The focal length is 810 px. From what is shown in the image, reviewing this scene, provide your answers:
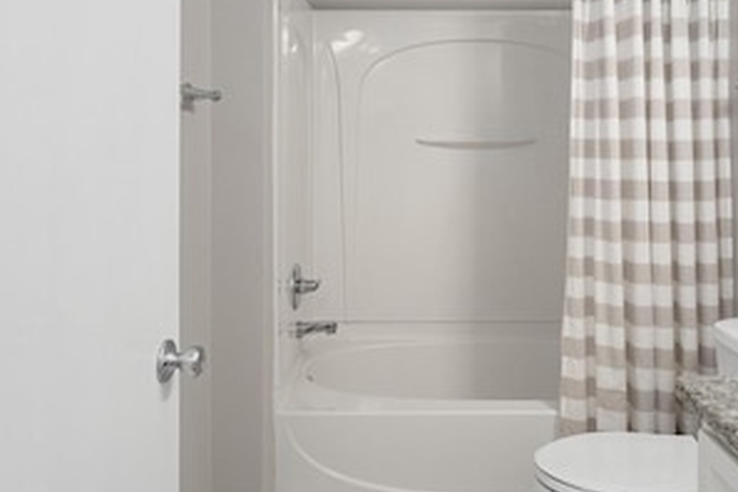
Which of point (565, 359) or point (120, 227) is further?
point (565, 359)

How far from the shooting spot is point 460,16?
3.34 meters

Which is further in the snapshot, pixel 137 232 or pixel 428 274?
pixel 428 274

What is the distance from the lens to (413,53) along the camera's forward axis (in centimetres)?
338

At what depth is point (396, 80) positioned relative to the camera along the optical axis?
3.40 m

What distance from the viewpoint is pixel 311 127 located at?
10.9ft

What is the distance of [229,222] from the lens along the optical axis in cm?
247

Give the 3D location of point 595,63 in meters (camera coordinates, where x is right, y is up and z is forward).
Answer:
(0.70, 0.56, 2.42)

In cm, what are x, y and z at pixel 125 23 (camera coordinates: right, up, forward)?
(-30, 27, 98)

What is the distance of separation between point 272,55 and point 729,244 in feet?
5.01

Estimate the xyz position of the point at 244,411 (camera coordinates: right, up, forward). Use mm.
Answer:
(-367, -481, 2544)

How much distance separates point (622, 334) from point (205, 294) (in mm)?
1256

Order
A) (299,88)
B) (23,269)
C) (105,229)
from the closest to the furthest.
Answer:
1. (23,269)
2. (105,229)
3. (299,88)

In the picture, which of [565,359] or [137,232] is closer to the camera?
[137,232]

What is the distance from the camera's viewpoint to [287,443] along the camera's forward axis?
273cm

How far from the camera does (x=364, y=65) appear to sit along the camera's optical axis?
3377 mm

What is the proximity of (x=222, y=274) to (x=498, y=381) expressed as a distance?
144 cm

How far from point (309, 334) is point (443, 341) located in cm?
57

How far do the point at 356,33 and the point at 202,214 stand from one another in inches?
52.7

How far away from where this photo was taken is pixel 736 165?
2440 millimetres

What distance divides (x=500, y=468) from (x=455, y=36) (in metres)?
1.73

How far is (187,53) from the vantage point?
219 centimetres

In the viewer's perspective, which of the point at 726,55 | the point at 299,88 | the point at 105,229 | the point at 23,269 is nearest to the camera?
the point at 23,269
